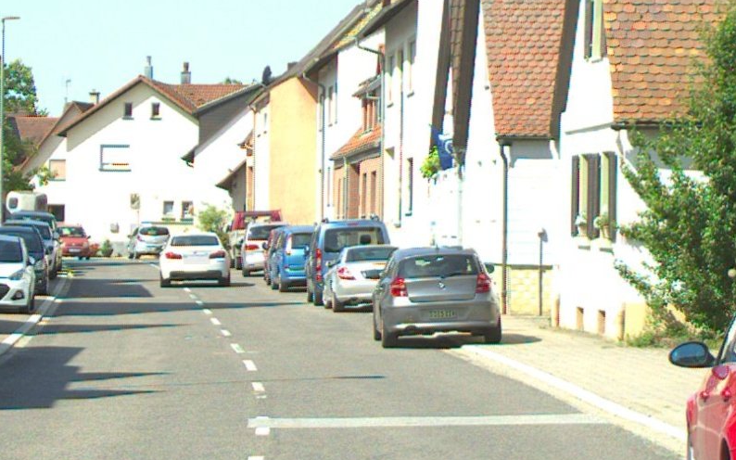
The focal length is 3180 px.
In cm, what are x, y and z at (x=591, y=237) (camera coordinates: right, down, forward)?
(363, 13, 5166)

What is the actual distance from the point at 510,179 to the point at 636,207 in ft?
52.8

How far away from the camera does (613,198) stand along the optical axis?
1979 inches

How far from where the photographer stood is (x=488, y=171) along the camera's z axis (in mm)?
66803

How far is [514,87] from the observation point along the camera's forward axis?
6299cm

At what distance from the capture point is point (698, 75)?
4598cm

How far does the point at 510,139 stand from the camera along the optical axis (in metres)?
63.7

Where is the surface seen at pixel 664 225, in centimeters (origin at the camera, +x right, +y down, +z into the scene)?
(422, -6, 4543)

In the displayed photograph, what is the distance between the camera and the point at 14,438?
26967mm

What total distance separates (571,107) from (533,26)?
215 centimetres

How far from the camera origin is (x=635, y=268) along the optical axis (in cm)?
4763

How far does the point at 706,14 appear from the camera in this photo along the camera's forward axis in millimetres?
46553

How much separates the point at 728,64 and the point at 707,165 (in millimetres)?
1959

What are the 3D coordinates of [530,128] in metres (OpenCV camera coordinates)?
(3.02, -1.87, 59.02)

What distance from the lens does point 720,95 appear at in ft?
147
